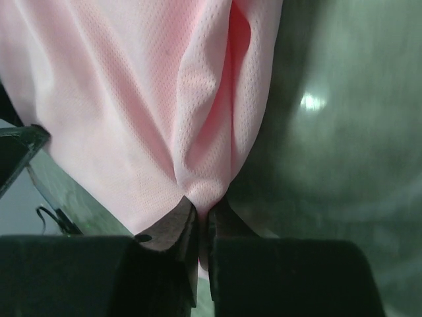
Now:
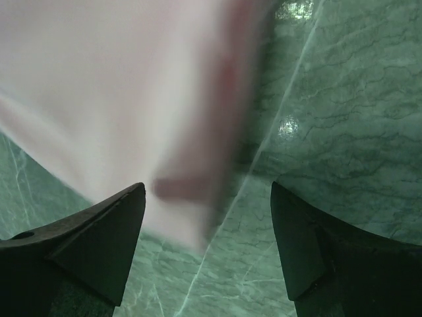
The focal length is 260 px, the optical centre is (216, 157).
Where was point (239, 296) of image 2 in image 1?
out of view
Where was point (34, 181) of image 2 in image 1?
hidden
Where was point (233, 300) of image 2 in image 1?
out of view
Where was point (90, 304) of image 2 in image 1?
on the gripper
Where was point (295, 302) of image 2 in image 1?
on the gripper
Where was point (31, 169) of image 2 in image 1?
hidden
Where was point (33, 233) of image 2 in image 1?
on the gripper
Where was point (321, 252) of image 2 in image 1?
on the gripper
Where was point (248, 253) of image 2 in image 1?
out of view
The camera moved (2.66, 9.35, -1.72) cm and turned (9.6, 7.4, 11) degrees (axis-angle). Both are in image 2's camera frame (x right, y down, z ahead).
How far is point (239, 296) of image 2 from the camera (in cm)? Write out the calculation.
Match in image 1: out of view, so can't triangulate
Depth ≈ 20.9 cm
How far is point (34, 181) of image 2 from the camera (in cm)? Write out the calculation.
Match in image 1: hidden, so can't triangulate
Depth ≈ 32.7 cm
